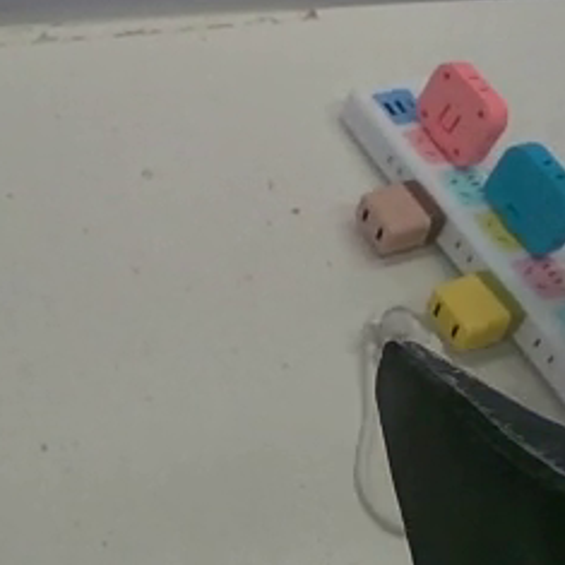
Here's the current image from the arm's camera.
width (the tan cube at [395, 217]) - 5.2 centimeters
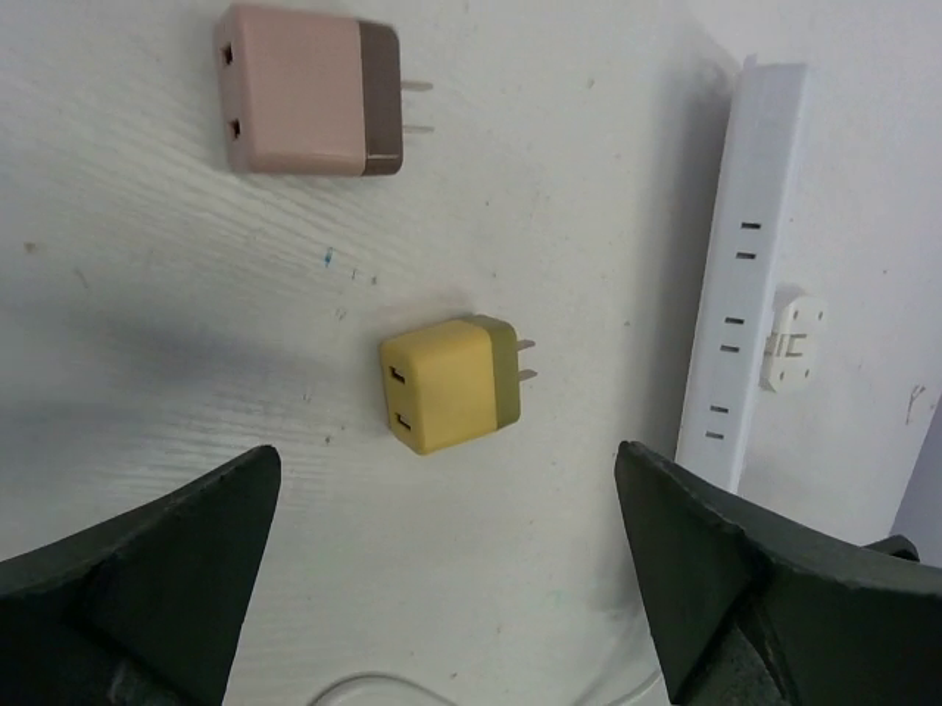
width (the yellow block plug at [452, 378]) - 4.9 centimeters
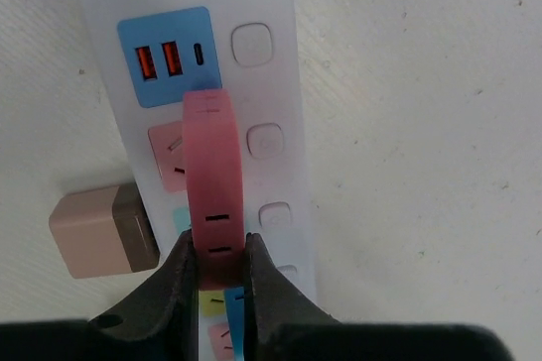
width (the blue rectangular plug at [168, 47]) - 3.1 centimeters
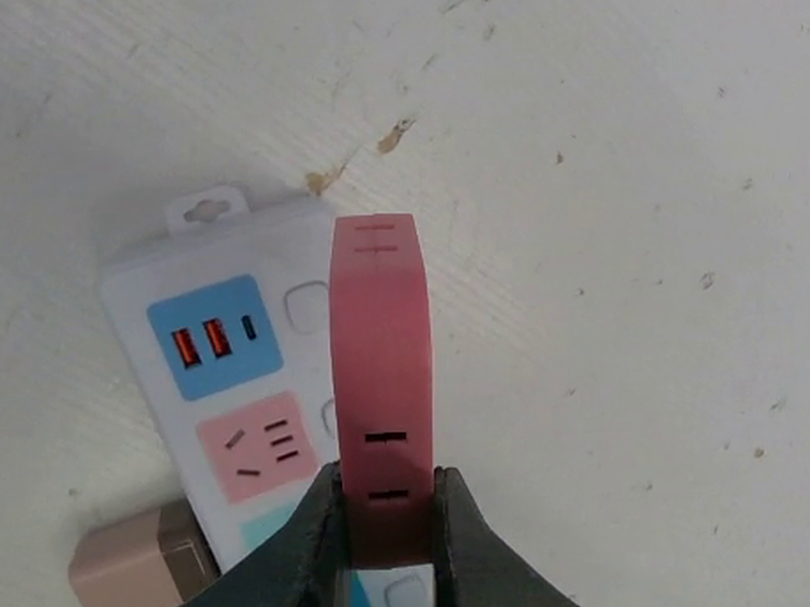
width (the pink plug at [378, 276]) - 1.7 centimeters
